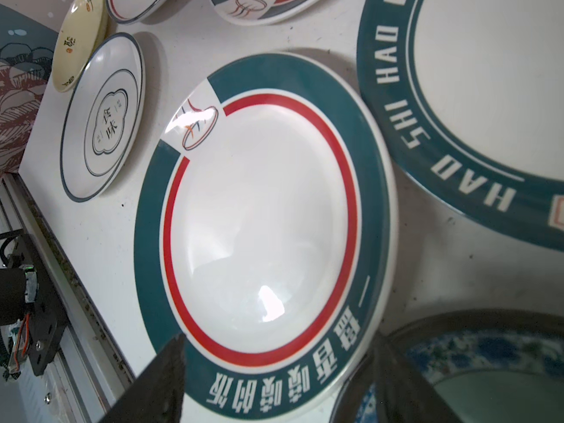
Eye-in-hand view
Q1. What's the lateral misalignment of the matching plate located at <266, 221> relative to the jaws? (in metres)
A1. Around 0.007 meters to the left.

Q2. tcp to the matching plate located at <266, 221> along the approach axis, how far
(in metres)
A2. 0.097 meters ahead.

